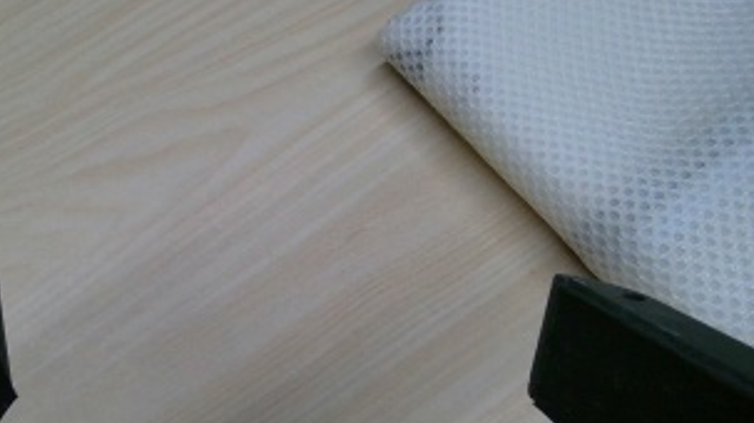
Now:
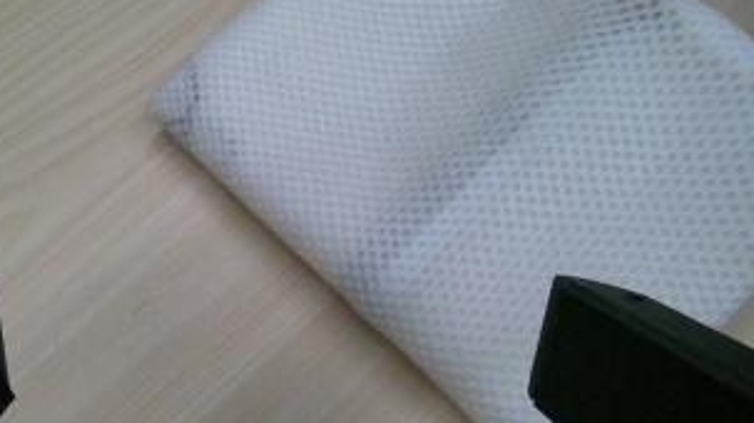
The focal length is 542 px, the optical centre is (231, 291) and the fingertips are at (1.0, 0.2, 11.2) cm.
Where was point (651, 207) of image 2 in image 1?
out of view
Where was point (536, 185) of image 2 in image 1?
out of view
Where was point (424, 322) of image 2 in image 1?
[666, 290]
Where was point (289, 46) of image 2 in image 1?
out of view
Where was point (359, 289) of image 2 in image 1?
[593, 249]
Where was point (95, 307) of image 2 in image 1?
[309, 228]
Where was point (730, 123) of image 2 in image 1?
out of view
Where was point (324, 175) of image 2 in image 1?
[576, 119]
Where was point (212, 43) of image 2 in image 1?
out of view
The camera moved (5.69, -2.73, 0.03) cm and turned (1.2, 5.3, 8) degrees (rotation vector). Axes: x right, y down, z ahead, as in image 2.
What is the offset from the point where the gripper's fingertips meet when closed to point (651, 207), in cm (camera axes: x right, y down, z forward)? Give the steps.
In image 1: out of view, so can't triangulate
Depth ≈ 17.4 cm
Right of the camera = (x − centre x) × depth ÷ focal length = (651 − 231) × 17.4 ÷ 542 = 13.5 cm
Down from the camera = (y − centre y) × depth ÷ focal length = (207 − 291) × 17.4 ÷ 542 = -2.7 cm
From the fingertips = (right, down, depth) − fingertips = (13.5, -2.7, 17.4) − (1.0, 0.2, 11.2) = (12.5, -2.9, 6.2) cm
Between the fingers? no
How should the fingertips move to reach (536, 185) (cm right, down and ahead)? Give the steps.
In image 1: out of view, so can't triangulate
Depth ≈ 17.8 cm
Right of the camera = (x − centre x) × depth ÷ focal length = (536 − 231) × 17.8 ÷ 542 = 10.0 cm
Down from the camera = (y − centre y) × depth ÷ focal length = (185 − 291) × 17.8 ÷ 542 = -3.5 cm
From the fingertips = (right, down, depth) − fingertips = (10.0, -3.5, 17.8) − (1.0, 0.2, 11.2) = (9.0, -3.7, 6.6) cm
Between the fingers? no
